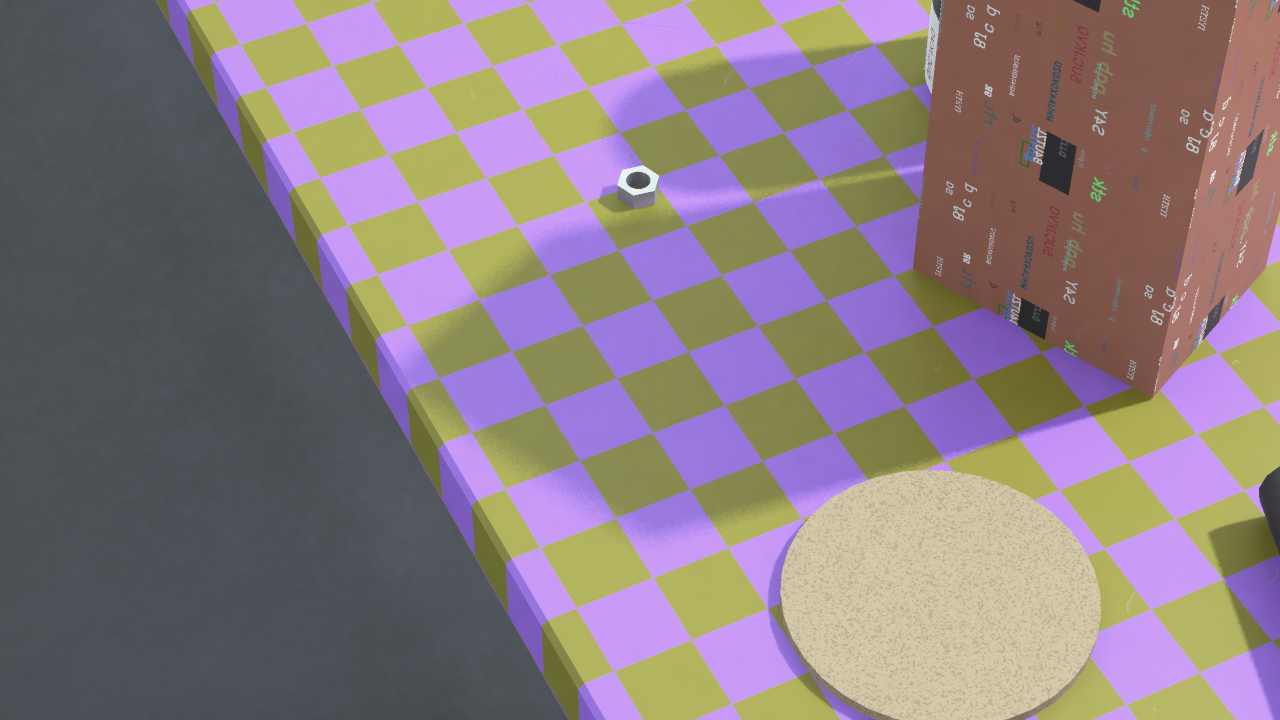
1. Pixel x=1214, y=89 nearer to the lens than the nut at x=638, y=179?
Yes.
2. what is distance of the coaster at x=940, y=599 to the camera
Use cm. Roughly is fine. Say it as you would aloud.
Eighty centimetres.
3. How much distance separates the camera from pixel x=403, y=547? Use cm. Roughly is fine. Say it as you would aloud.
One hundred seventy-two centimetres.
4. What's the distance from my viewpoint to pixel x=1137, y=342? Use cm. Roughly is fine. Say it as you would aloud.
Eighty-four centimetres.
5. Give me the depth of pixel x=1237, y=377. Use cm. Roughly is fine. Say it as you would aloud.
Eighty-six centimetres.
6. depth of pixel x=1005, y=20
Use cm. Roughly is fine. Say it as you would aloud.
Eighty centimetres.
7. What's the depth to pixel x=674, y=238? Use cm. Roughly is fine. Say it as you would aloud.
Ninety centimetres.
